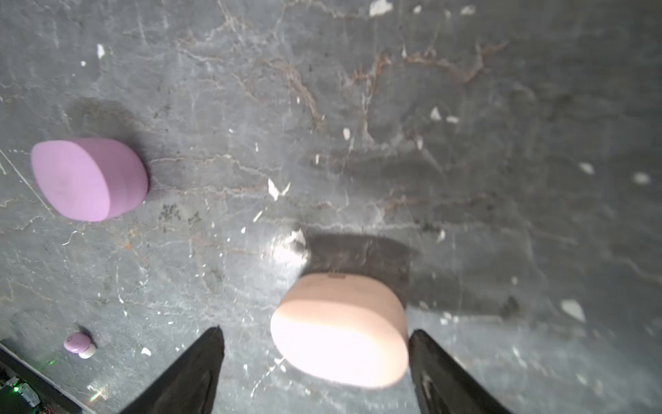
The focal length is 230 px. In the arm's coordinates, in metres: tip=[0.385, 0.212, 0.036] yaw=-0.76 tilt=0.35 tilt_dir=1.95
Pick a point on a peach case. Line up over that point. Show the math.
Peach case: pixel (340, 329)
Where the gripper would land: (320, 339)
Offset right in the picture ≈ 0.008 m
Offset up in the picture ≈ 0.010 m
Picture right, in the arm's axes = (cos(yaw), sin(yaw)) = (cos(-0.76), sin(-0.76)) = (0.725, -0.689)
Picture up, in the arm's axes = (-sin(yaw), cos(yaw)) = (0.689, 0.725)
Move = offset right × picture right + offset up × picture up = 0.008 × (0.725, -0.689) + 0.010 × (0.689, 0.725) = (0.013, 0.002) m
New position = tip + move = (0.385, 0.212) + (0.013, 0.002) = (0.398, 0.214) m
Length of the move = √(0.013² + 0.002²) = 0.013 m
Lined up before the move (within 0.02 m)? 0.013 < 0.02, so yes
